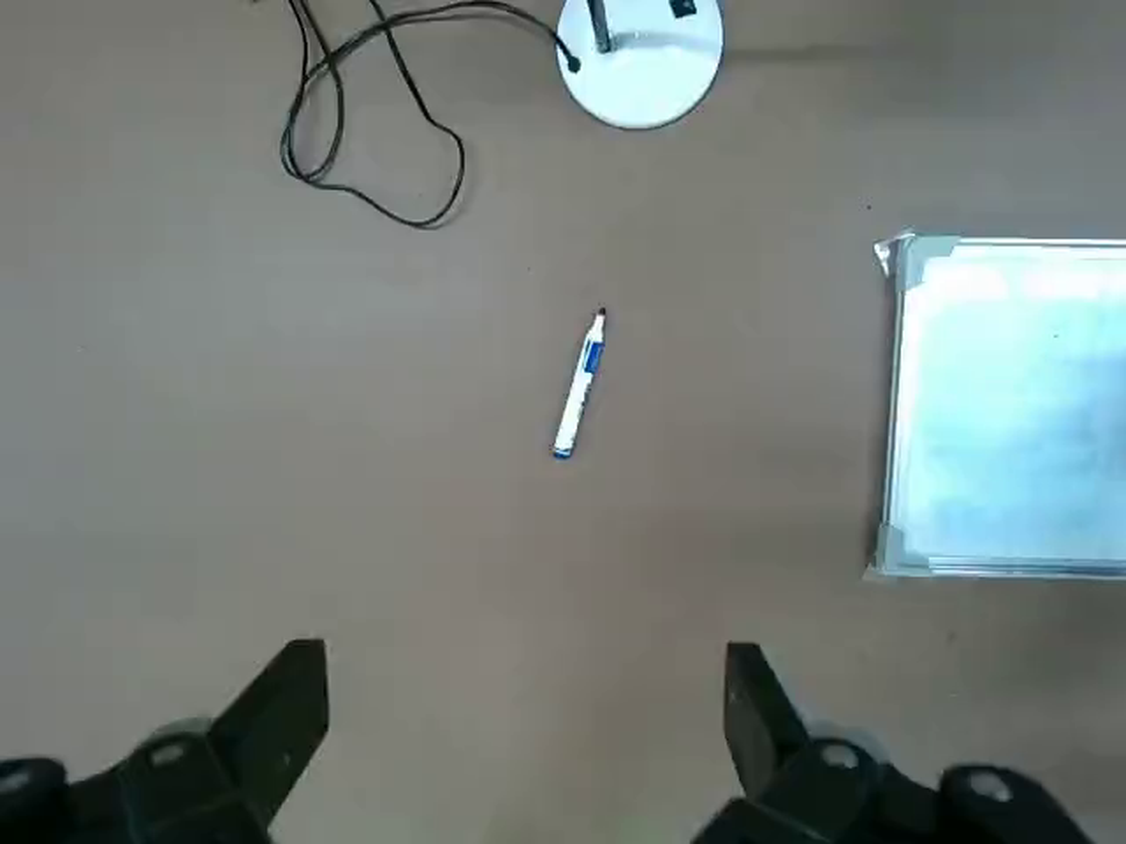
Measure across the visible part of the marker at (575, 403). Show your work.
Real span: about 13.8 cm
Edge pixels: (559, 458), (604, 308)
Apparent span = sqrt((604 - 559)^2 + (458 - 308)^2) = 157 px
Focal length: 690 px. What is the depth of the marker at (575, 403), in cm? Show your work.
Depth = focal length * real span / apparent span = 690 * 13.8 / 157 = 60.6 cm
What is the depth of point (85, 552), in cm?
64.5
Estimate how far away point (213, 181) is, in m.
0.605
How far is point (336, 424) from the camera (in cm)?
62.3
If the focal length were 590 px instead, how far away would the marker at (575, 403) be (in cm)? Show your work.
Depth = focal length * real span / apparent span = 590 * 13.8 / 157 = 51.9 cm
